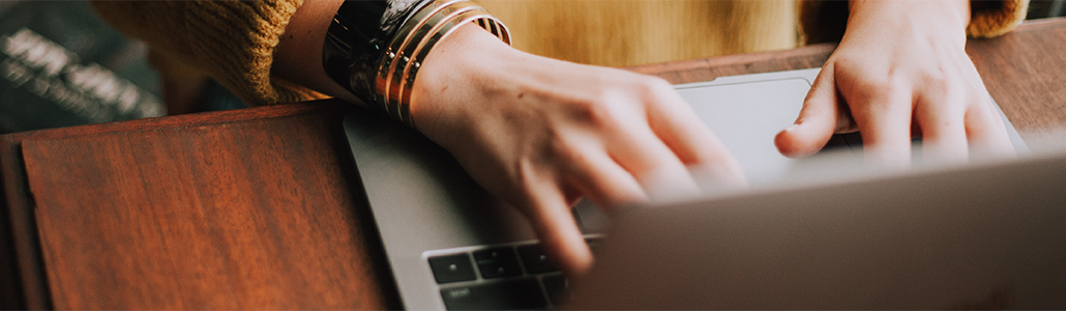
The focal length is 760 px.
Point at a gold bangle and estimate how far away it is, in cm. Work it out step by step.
Position in the image: (425, 51)
Edge pixels: (400, 118), (467, 10)
Size in pixels = √((467 - 400)² + (118 - 10)²) = 127 px
Actual size ≈ 6.2 cm
Depth = focal length · actual size / size in pixels = 760 · 6.2 / 127 = 37.1 cm
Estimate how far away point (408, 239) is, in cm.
31.2
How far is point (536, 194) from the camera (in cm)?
31.3
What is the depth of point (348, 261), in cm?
30.6
